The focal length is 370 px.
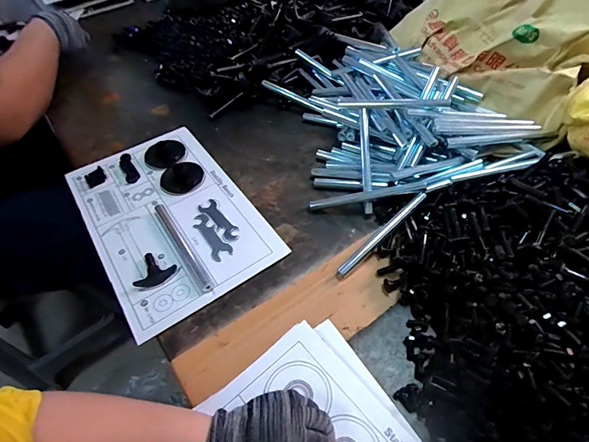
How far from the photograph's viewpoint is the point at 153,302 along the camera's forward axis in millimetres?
491

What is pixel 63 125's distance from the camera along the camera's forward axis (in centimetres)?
76.2

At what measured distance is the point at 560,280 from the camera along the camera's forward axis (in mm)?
379

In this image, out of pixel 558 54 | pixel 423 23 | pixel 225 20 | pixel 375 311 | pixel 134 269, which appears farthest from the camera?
pixel 225 20

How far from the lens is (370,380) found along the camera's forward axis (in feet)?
1.368

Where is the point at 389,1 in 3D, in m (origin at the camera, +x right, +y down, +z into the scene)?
(0.223, -0.513, 0.849)

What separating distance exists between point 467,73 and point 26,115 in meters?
0.768

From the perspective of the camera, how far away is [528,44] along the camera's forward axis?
57.8 centimetres

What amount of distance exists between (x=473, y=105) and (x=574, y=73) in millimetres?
147

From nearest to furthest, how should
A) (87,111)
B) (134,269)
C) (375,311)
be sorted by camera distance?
(375,311) < (134,269) < (87,111)

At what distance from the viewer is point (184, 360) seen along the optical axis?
44.8 cm

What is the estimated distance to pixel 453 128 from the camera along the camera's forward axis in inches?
21.99

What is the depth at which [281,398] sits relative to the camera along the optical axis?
362mm

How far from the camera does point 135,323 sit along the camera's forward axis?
0.477m

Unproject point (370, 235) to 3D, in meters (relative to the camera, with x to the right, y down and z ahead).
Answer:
(0.113, 0.022, 0.541)

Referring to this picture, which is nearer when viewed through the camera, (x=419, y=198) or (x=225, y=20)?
(x=419, y=198)

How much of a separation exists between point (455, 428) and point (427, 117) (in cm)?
43.6

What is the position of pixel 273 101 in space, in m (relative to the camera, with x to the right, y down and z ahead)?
(-0.044, -0.246, 0.758)

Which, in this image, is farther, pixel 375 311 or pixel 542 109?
pixel 542 109

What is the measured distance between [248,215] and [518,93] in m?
0.481

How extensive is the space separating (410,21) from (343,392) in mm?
721

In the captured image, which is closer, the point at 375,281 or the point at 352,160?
the point at 375,281

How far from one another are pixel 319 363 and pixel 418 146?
363 mm
